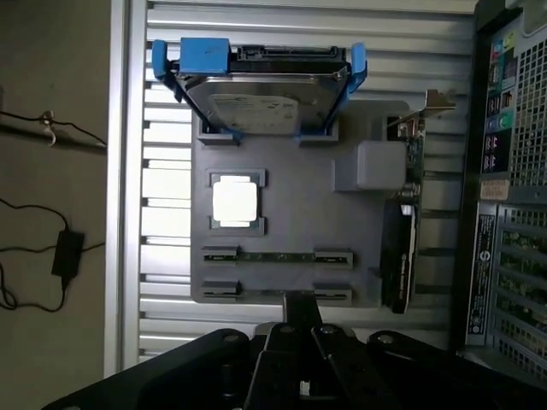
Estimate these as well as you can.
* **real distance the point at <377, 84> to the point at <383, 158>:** 17.5cm
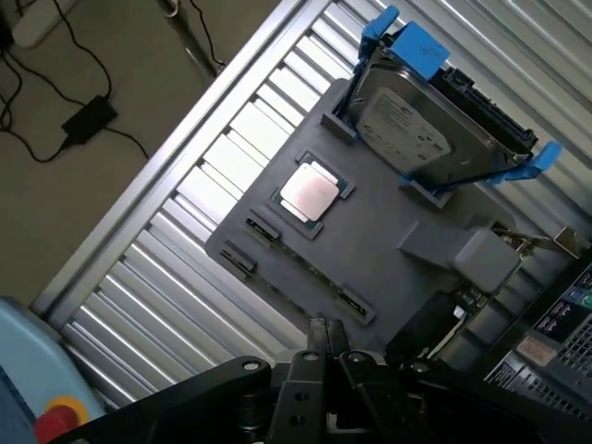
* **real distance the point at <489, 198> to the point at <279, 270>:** 20.7cm
